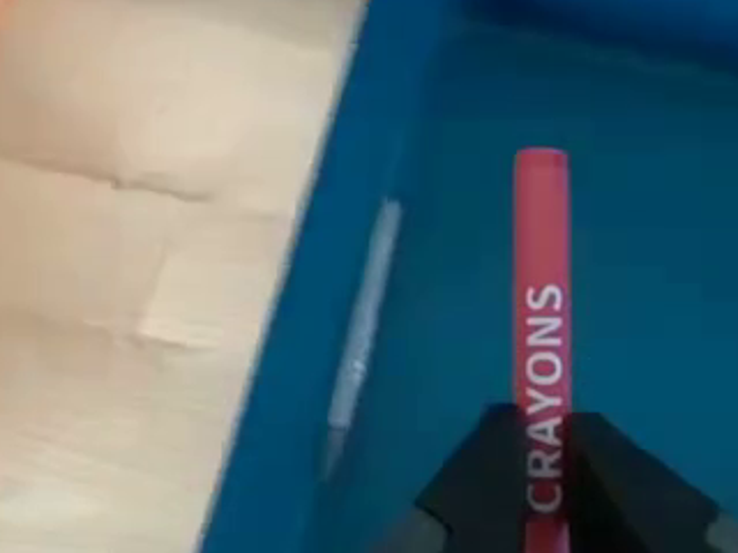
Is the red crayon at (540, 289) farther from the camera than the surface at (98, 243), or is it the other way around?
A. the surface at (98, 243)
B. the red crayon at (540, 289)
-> A
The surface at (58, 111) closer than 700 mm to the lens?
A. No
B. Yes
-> B
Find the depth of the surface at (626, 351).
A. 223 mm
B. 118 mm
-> A
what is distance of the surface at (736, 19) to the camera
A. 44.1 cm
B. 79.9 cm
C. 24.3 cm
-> C
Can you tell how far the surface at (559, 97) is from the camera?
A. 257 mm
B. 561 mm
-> A
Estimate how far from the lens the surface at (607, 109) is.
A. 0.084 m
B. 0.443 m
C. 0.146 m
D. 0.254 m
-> D
